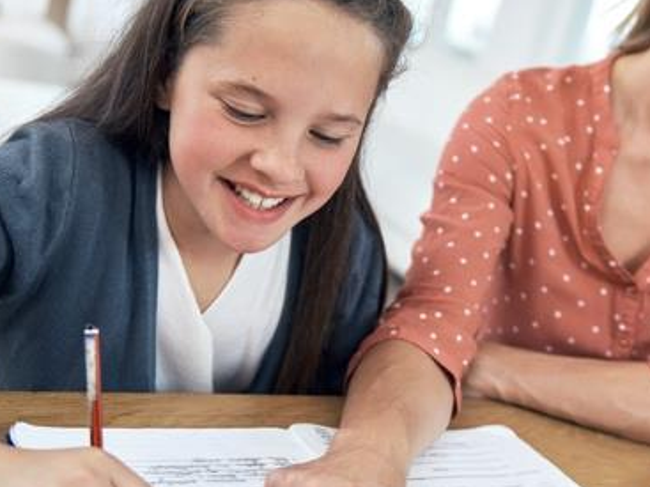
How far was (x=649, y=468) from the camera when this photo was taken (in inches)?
43.5

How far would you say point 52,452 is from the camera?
0.72 metres

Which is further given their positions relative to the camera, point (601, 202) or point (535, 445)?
point (601, 202)

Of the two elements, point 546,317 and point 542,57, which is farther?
point 542,57

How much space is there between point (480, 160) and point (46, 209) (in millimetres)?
567

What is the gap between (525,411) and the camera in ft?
3.91

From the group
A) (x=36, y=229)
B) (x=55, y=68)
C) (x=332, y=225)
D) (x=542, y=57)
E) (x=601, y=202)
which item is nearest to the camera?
(x=36, y=229)

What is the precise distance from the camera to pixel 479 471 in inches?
38.8

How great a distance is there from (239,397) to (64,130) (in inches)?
11.4

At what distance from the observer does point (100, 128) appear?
1.09m

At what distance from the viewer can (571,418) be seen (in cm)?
118

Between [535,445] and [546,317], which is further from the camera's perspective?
[546,317]

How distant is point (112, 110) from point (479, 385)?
48 cm

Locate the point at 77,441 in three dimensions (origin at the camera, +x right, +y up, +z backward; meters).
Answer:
(-0.18, -0.14, -0.84)

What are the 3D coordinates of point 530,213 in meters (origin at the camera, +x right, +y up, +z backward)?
(0.26, 0.04, -1.42)

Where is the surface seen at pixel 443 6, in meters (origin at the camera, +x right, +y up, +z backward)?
(0.45, 0.90, -4.34)

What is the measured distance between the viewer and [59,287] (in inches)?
41.9

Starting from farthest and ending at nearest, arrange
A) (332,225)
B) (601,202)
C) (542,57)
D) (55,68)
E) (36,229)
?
(55,68) > (542,57) > (601,202) > (332,225) > (36,229)

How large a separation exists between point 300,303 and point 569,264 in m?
0.41

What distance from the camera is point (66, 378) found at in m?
1.12

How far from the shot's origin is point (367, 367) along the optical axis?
1118 mm

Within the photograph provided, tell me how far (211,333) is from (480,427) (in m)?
0.29

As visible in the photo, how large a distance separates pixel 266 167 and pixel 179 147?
3.7 inches
